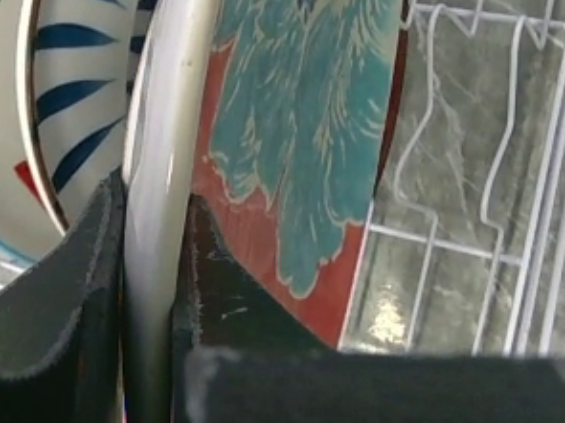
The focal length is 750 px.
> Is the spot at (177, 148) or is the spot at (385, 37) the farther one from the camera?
spot at (385, 37)
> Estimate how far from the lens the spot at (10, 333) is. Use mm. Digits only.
78
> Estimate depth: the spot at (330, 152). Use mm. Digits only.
231
